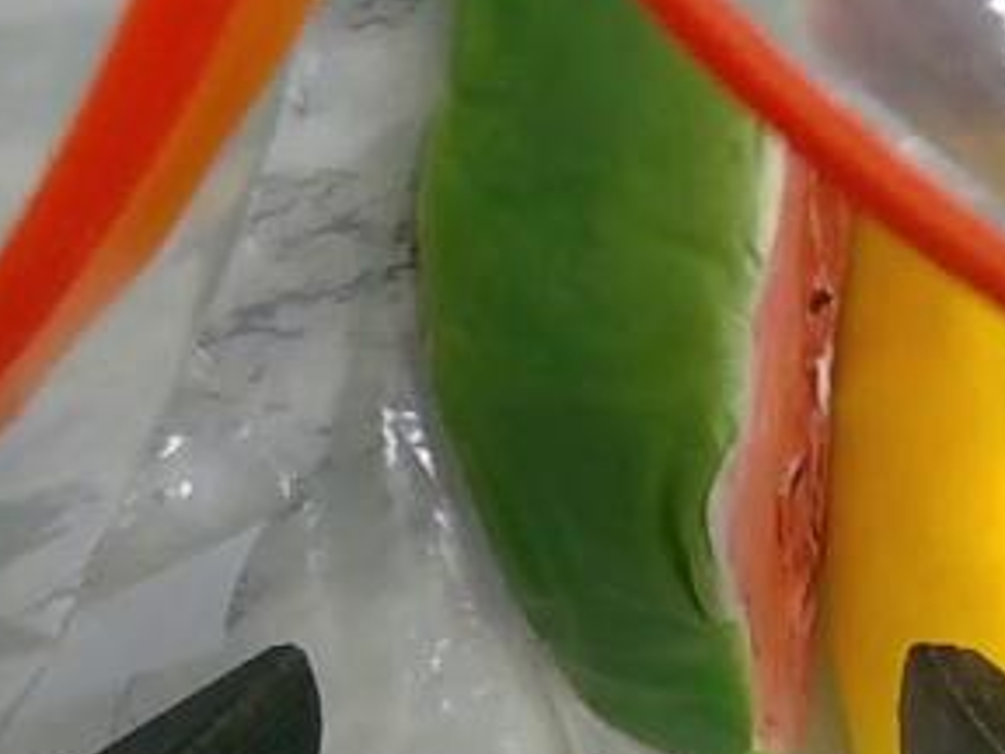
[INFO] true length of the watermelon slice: 81 mm
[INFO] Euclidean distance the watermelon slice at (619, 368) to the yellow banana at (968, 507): 63 mm
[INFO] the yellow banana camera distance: 201 mm
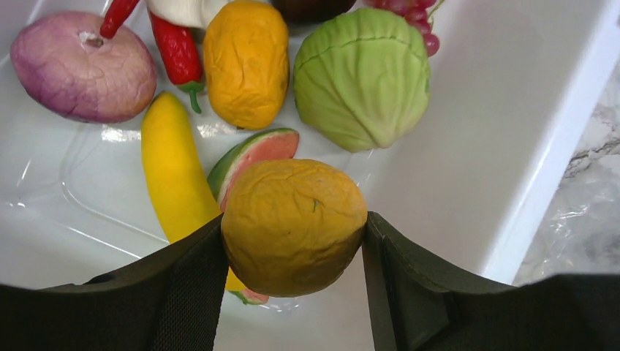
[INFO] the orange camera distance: 108 mm
